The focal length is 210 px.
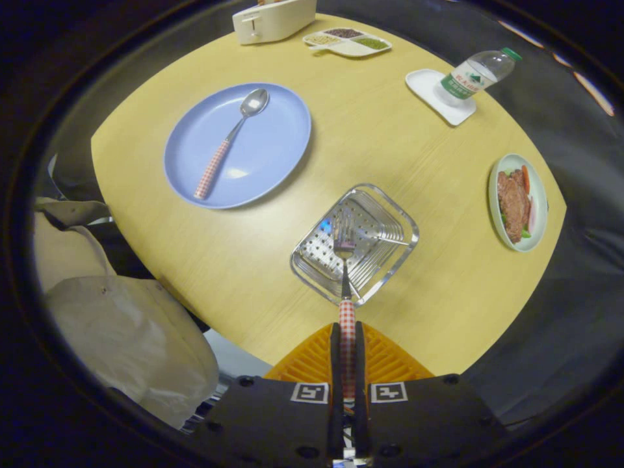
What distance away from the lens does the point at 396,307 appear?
27.8 centimetres

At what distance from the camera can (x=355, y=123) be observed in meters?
0.266

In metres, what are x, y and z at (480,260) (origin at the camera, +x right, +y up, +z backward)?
(0.269, -0.049, -0.264)

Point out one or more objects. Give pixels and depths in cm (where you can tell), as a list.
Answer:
- wire cutlery holder (384, 224)
- fork (344, 253)
- clear plastic bottle (479, 75)
- yellow wooden table (384, 149): 26.6 cm
- blue plate (274, 140): 26.3 cm
- small white tray (430, 91): 25.4 cm

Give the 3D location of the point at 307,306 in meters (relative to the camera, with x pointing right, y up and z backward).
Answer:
(-0.010, -0.115, -0.282)

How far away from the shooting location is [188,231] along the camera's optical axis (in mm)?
287

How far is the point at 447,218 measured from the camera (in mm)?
266

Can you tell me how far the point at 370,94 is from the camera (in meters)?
0.261

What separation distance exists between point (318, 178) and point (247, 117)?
158mm

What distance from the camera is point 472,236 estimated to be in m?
0.264

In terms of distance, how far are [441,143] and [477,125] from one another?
0.122 metres

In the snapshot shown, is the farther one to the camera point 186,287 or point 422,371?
point 186,287

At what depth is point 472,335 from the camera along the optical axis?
27.1 cm

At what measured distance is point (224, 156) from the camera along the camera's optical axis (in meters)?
0.267

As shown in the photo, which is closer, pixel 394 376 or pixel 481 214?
pixel 394 376

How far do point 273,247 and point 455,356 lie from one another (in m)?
0.409

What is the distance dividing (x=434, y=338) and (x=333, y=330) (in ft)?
0.911
